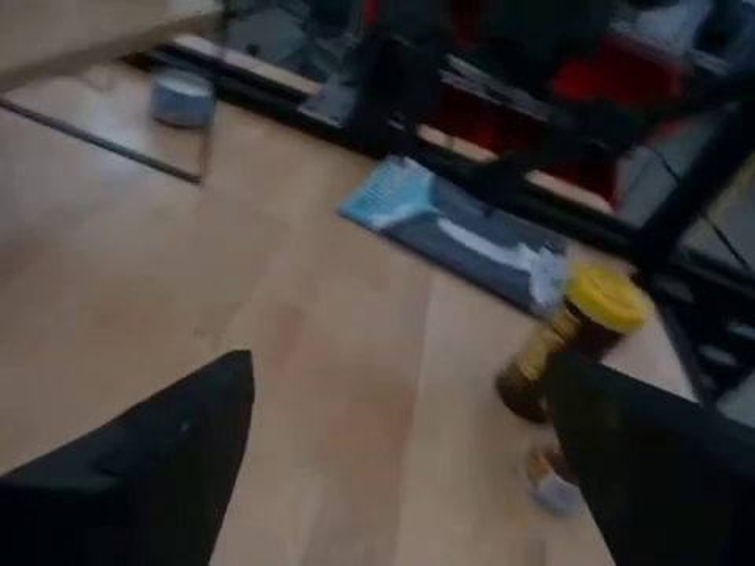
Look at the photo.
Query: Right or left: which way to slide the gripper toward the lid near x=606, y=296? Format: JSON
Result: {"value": "right"}
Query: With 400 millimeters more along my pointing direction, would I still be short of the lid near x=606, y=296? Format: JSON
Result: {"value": false}
